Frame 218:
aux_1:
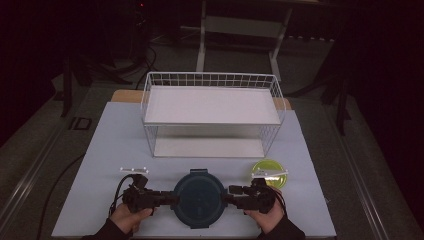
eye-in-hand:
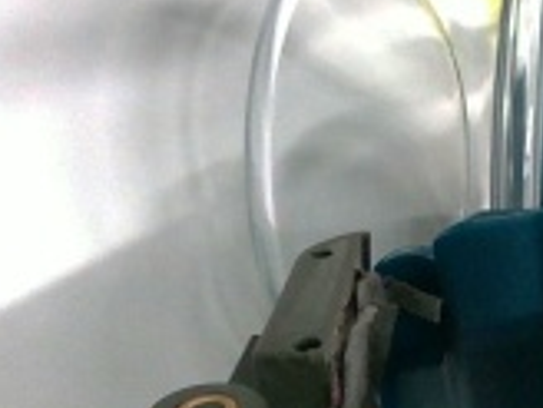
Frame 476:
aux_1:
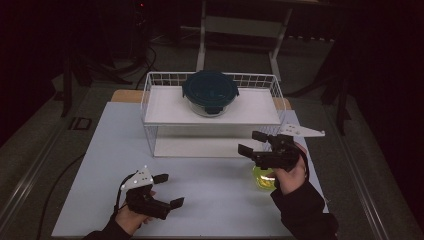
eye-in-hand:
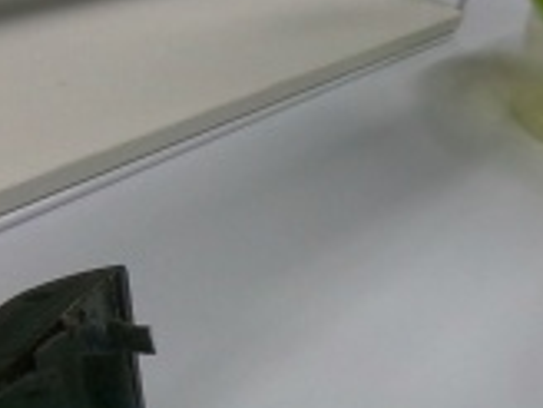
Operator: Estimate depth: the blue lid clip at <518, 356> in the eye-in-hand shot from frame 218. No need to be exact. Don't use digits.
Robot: eighty-eight millimetres
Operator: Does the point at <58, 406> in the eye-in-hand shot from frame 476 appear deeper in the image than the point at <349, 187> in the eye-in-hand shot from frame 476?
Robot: no
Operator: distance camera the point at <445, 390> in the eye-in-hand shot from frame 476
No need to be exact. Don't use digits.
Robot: two hundred fourteen millimetres
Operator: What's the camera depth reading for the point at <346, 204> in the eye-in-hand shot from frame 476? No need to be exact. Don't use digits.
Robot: two hundred seventy-seven millimetres
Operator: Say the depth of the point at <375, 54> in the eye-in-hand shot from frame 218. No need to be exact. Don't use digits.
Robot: two hundred thirty-two millimetres
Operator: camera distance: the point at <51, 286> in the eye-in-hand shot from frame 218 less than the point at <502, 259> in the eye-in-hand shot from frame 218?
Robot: no
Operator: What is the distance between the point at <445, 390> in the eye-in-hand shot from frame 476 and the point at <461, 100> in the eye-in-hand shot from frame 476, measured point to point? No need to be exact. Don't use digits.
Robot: one hundred eighty-two millimetres
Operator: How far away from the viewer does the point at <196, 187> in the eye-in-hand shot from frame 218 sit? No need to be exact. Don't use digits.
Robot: one hundred seventy-four millimetres
